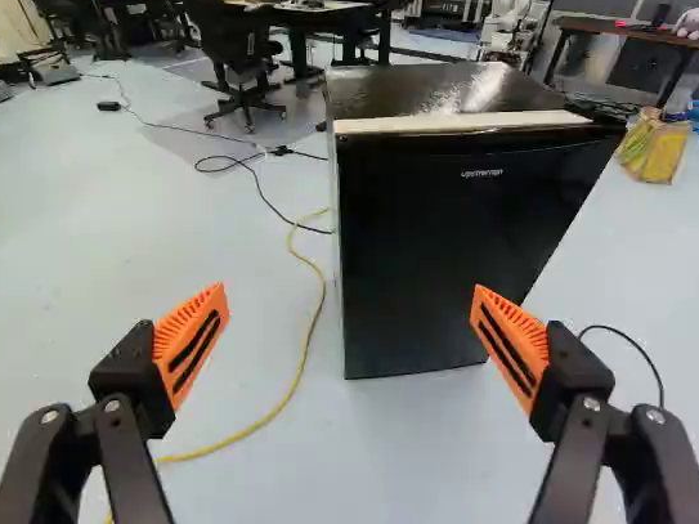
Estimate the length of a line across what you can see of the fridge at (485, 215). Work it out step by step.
Physical span ≈ 46.1 cm
Edge pixels: (336, 224), (578, 210)
Apparent span = √((578 − 336)² + (224 − 210)²) = 242 px
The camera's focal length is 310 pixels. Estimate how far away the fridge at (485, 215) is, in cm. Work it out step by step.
Distance from the camera = focal length × physical span / apparent span = 310 × 46.1 / 242 = 59.1 cm
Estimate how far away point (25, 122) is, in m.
2.512
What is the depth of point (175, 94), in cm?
297.7
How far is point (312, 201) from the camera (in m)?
1.650
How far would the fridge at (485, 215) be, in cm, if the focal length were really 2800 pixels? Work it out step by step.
Distance from the camera = focal length × physical span / apparent span = 2800 × 46.1 / 242 = 533.4 cm
